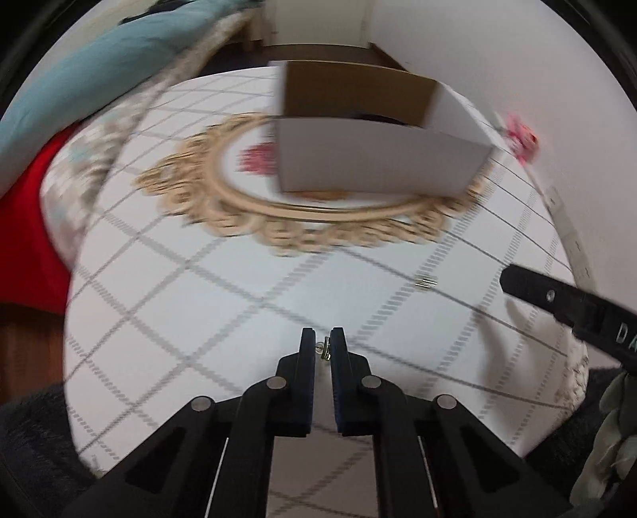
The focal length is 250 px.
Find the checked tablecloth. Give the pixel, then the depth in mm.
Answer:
(223, 303), 147 mm

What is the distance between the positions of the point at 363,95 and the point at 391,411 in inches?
10.47

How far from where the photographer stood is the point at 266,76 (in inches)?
10.73

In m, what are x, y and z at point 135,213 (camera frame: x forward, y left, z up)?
(0.167, 0.164, 0.051)

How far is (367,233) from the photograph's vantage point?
176mm

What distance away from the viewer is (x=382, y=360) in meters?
0.142

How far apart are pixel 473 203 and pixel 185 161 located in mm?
285

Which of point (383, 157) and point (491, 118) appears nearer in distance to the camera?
point (383, 157)

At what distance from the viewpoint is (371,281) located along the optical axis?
16.1cm

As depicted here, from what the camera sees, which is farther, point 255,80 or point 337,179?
point 255,80

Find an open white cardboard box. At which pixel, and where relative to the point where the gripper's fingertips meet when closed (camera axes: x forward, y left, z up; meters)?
[378, 160], offset (0.027, -0.041, 0.113)

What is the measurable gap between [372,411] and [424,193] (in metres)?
0.186

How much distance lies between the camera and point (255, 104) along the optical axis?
0.778 ft

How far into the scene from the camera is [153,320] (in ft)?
0.448

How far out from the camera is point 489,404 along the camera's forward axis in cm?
13.1

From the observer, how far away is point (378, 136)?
137 millimetres

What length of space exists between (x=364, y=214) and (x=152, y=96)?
17.19 inches

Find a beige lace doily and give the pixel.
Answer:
(255,223)

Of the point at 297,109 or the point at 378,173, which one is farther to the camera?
the point at 297,109

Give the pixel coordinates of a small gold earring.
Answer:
(325,351)

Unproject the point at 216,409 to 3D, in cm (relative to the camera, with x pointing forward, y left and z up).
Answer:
(6.3, 3.3, -4.4)
